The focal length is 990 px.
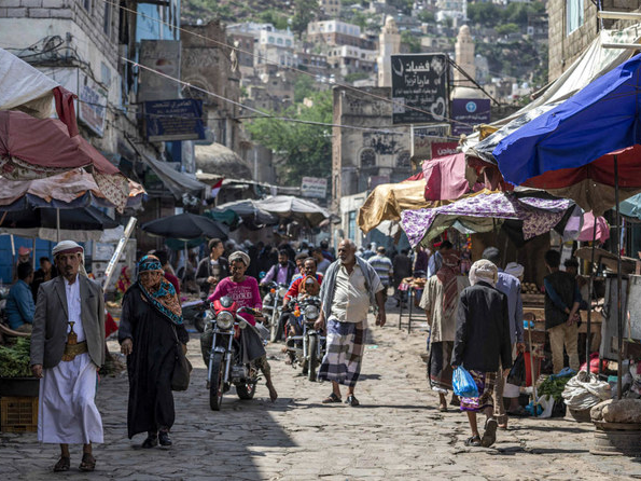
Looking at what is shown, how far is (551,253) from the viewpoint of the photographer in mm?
12139

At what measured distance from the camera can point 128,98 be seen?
26401mm

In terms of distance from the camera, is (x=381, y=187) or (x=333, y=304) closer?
(x=333, y=304)

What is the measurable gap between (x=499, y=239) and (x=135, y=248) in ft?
45.8

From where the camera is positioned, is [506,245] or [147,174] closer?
[506,245]

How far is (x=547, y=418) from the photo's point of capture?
10299 mm

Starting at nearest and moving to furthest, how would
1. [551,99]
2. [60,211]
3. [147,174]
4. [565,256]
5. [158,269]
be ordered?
[158,269]
[551,99]
[60,211]
[565,256]
[147,174]

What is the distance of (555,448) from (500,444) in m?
0.48

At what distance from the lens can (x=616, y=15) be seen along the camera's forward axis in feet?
25.6

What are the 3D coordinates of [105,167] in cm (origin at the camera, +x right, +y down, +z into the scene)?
(-183, -62, 836)

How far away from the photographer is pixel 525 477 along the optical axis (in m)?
7.31

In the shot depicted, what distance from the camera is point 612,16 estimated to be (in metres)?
7.75

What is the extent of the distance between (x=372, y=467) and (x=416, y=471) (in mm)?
353

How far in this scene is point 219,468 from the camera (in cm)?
754

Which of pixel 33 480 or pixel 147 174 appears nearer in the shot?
pixel 33 480

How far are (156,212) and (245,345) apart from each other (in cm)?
2138

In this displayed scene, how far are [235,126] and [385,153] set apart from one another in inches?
503

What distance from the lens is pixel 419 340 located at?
1869 centimetres

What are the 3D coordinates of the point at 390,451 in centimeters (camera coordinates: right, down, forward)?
(59, 178, 833)

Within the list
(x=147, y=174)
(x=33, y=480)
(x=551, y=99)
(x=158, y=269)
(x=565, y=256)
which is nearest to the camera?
(x=33, y=480)

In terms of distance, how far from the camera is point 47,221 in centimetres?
1377

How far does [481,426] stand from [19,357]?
4417 millimetres

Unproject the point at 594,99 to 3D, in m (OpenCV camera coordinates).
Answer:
(2.04, -1.05, 7.37)
